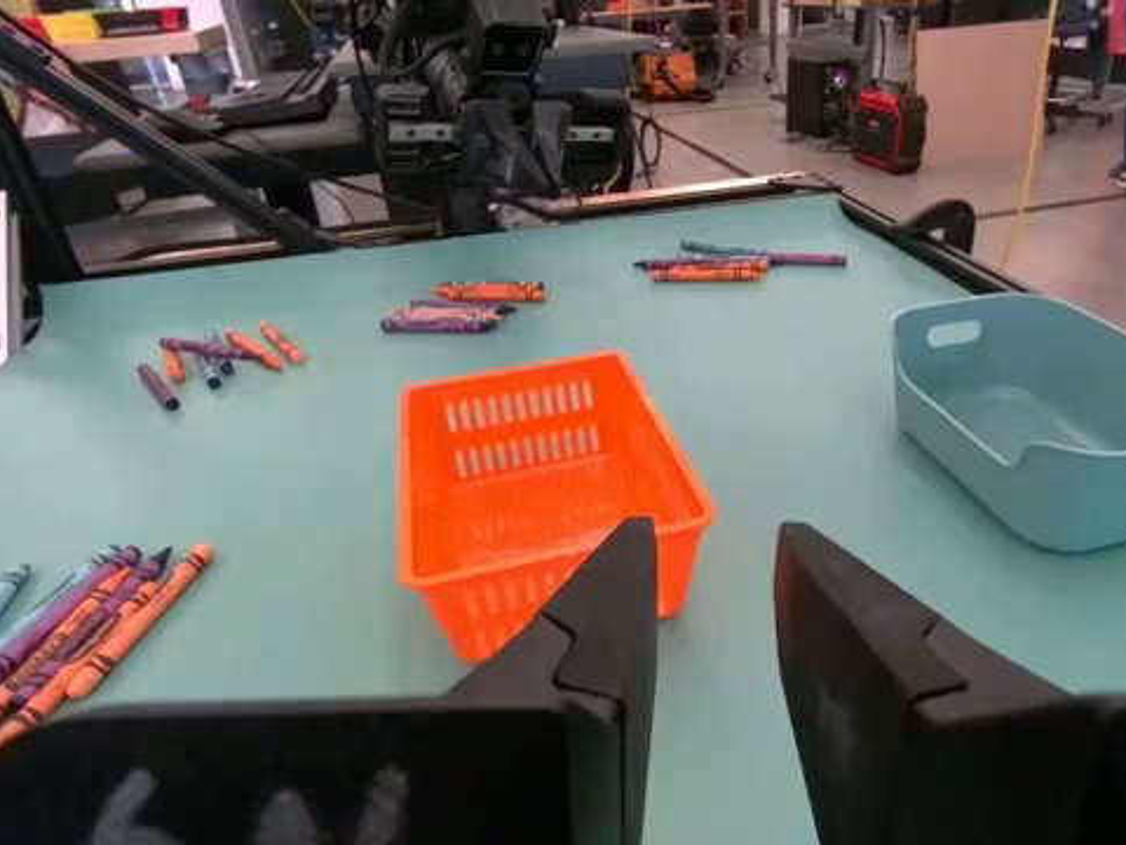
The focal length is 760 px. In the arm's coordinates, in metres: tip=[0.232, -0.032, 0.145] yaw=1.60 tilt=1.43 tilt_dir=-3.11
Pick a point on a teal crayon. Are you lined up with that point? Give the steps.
Teal crayon: pixel (12, 578)
Spot straight below the gripper: below the picture
Offset right in the picture ≈ -0.308 m
Offset up in the picture ≈ 0.180 m
Picture right, in the arm's axes = (cos(yaw), sin(yaw)) = (cos(1.60), sin(1.60)) = (-0.029, 1.000)
Picture up, in the arm's axes = (-sin(yaw), cos(yaw)) = (-1.000, -0.029)
Move = offset right × picture right + offset up × picture up = -0.308 × (-0.029, 1.000) + 0.180 × (-1.000, -0.029) = (-0.171, -0.313) m
Goal = tip + move = (0.232, -0.032) + (-0.171, -0.313) = (0.061, -0.345) m
Length of the move = √((-0.171)² + (-0.313)²) = 0.357 m
Lined up (within 0.02 m)? 0.357 ≥ 0.02, so no
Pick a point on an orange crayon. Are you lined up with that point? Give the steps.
Orange crayon: pixel (127, 634)
Spot straight below the gripper: below the picture
Offset right in the picture ≈ -0.233 m
Offset up in the picture ≈ 0.143 m
Picture right, in the arm's axes = (cos(yaw), sin(yaw)) = (cos(1.60), sin(1.60)) = (-0.029, 1.000)
Picture up, in the arm's axes = (-sin(yaw), cos(yaw)) = (-1.000, -0.029)
Move = offset right × picture right + offset up × picture up = -0.233 × (-0.029, 1.000) + 0.143 × (-1.000, -0.029) = (-0.136, -0.237) m
Goal = tip + move = (0.232, -0.032) + (-0.136, -0.237) = (0.096, -0.269) m
Length of the move = √((-0.136)² + (-0.237)²) = 0.273 m
Lined up (within 0.02 m)? 0.273 ≥ 0.02, so no
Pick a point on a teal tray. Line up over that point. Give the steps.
Teal tray: pixel (1075, 423)
Spot straight below the gripper: below the picture
Offset right in the picture ≈ 0.207 m
Offset up in the picture ≈ 0.263 m
Picture right, in the arm's axes = (cos(yaw), sin(yaw)) = (cos(1.60), sin(1.60)) = (-0.029, 1.000)
Picture up, in the arm's axes = (-sin(yaw), cos(yaw)) = (-1.000, -0.029)
Move = offset right × picture right + offset up × picture up = 0.207 × (-0.029, 1.000) + 0.263 × (-1.000, -0.029) = (-0.269, 0.199) m
Goal = tip + move = (0.232, -0.032) + (-0.269, 0.199) = (-0.037, 0.167) m
Length of the move = √((-0.269)² + 0.199²) = 0.335 m
Lined up before moving (within 0.02 m)? 0.335 ≥ 0.02, so no
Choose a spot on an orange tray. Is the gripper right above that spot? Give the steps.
Orange tray: pixel (545, 456)
Spot straight below the gripper: below the picture
Offset right in the picture ≈ -0.072 m
Offset up in the picture ≈ 0.258 m
Picture right, in the arm's axes = (cos(yaw), sin(yaw)) = (cos(1.60), sin(1.60)) = (-0.029, 1.000)
Picture up, in the arm's axes = (-sin(yaw), cos(yaw)) = (-1.000, -0.029)
Move = offset right × picture right + offset up × picture up = -0.072 × (-0.029, 1.000) + 0.258 × (-1.000, -0.029) = (-0.256, -0.079) m
Goal = tip + move = (0.232, -0.032) + (-0.256, -0.079) = (-0.024, -0.111) m
Length of the move = √((-0.256)² + (-0.079)²) = 0.268 m
Lined up (within 0.02 m)? 0.268 ≥ 0.02, so no
